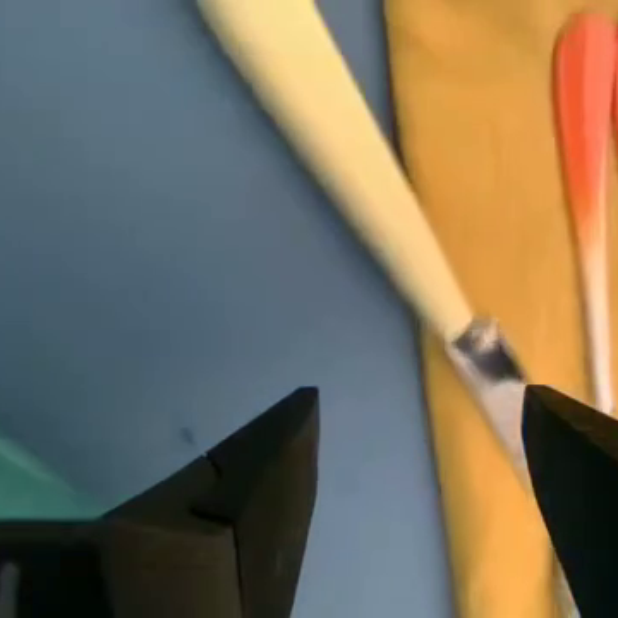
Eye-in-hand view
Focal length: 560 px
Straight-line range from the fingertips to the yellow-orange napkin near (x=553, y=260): 7.1 centimeters.
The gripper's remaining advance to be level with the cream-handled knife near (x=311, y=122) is 2.4 centimeters.
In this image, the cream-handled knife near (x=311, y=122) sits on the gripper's left.
